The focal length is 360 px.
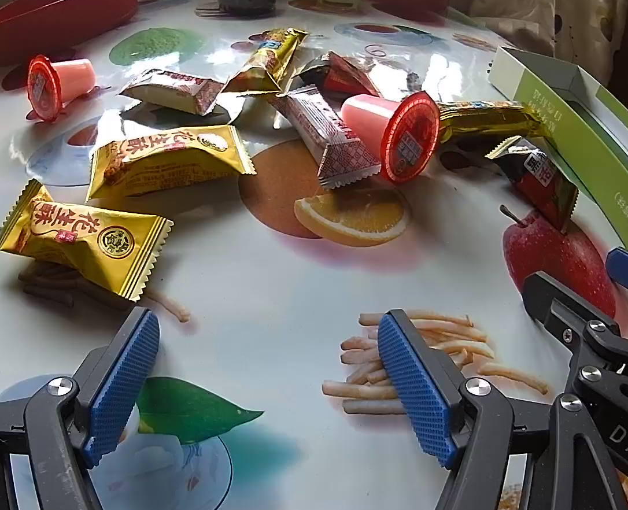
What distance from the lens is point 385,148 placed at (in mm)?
151

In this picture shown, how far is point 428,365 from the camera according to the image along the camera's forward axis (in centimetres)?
9.0

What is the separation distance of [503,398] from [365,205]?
0.361 ft

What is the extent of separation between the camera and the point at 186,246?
0.461 ft

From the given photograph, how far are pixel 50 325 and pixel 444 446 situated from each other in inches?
5.50

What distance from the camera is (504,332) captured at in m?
0.134

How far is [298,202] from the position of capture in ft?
0.528

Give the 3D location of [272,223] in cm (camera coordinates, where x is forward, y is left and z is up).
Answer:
(15.2, 1.8, 1.4)

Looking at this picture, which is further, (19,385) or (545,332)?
(545,332)

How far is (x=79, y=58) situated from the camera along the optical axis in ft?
0.782

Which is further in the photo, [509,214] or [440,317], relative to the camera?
[509,214]

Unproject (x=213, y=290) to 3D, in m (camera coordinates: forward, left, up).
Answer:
(0.131, 0.038, -0.014)

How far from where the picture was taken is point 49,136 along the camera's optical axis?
171 millimetres

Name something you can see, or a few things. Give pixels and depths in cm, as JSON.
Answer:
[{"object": "tabletop", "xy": [280, 274], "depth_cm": 13.9}]

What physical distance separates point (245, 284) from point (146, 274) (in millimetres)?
38

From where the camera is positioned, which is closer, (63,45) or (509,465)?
(509,465)

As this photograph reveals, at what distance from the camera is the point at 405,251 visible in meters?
0.153

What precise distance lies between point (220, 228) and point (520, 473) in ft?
0.530
